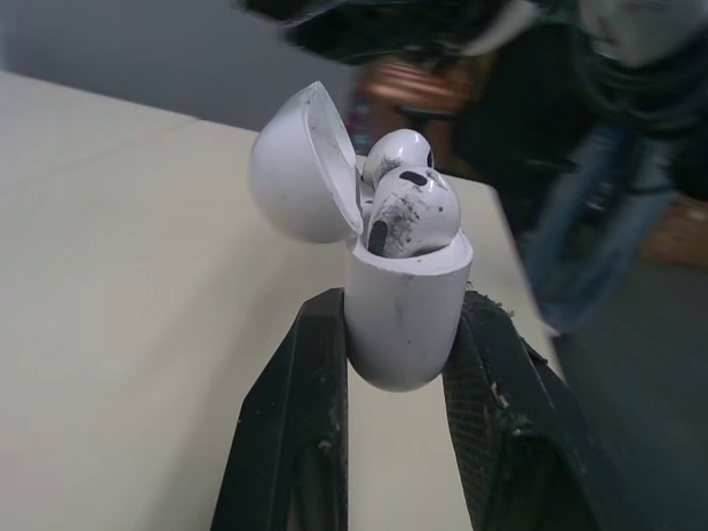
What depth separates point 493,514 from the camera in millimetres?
65

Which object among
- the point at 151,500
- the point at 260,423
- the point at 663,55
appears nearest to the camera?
the point at 260,423

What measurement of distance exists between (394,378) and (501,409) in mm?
22

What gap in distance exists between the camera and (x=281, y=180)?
0.219 ft

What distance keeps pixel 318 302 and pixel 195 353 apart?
0.16 m

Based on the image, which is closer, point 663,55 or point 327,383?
point 327,383

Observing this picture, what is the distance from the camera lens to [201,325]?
0.762 ft

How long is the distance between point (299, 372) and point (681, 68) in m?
0.26

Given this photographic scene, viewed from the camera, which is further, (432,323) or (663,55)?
(663,55)

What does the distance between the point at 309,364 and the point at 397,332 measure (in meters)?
0.01

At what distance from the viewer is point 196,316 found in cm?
23.8

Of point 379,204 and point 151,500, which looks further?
point 151,500

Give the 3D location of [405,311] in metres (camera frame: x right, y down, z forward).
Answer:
(0.008, 0.007, 0.069)

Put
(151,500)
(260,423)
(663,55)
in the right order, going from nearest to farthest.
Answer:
(260,423) → (151,500) → (663,55)

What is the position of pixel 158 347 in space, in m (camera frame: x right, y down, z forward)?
(-0.093, 0.039, 0.215)

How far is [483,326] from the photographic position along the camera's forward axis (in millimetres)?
71

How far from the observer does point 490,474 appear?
63 millimetres

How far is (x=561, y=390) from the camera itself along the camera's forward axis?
6.2 centimetres

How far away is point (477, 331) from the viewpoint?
70mm

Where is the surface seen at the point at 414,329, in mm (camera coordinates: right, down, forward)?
(9, 10, 70)

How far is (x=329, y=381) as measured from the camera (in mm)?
64

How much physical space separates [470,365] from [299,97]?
0.159 ft
